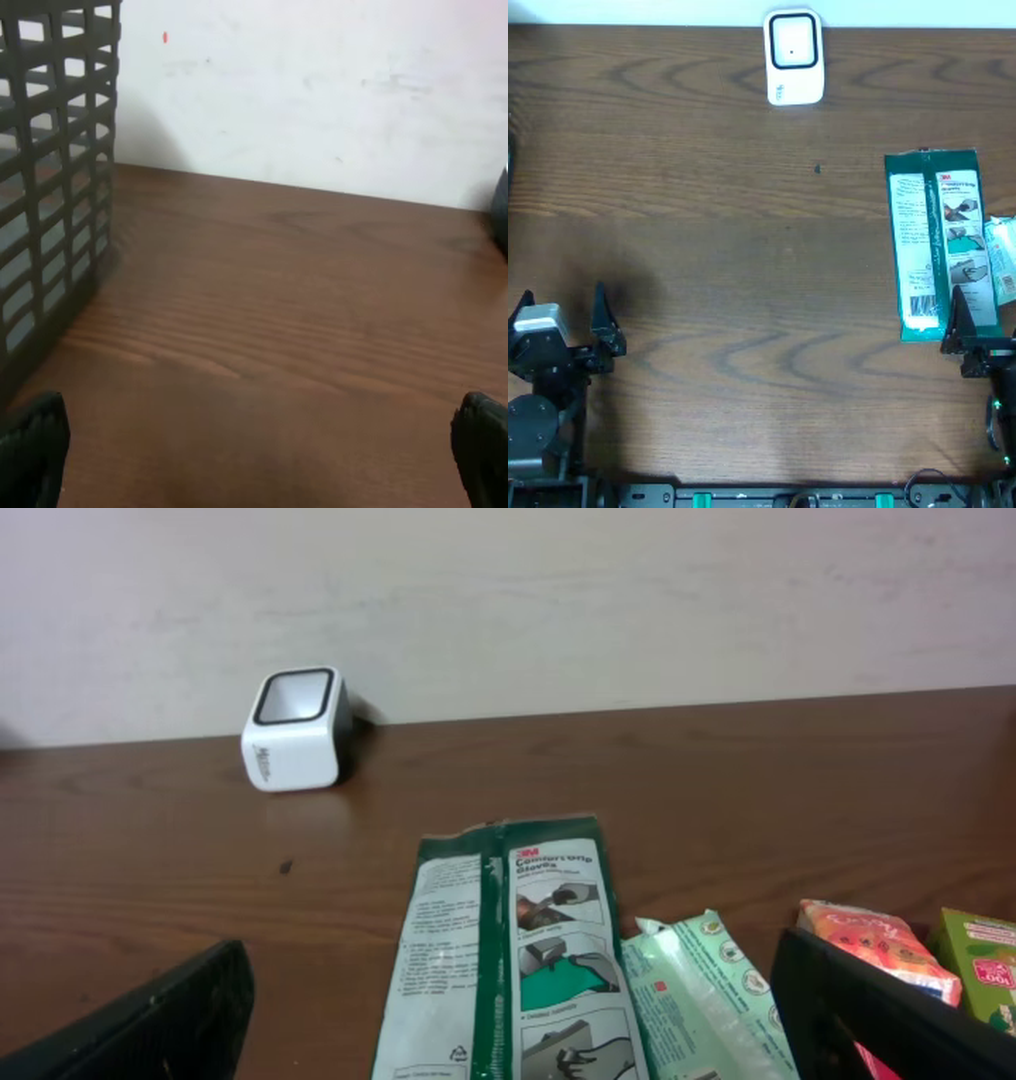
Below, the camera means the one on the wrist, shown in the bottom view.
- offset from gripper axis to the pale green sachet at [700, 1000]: Right by 9.5 centimetres / down by 12.3 centimetres.
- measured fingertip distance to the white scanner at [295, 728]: 43.9 centimetres.
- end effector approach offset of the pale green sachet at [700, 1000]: 11.2 centimetres.
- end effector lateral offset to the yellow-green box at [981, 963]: Right by 21.8 centimetres.
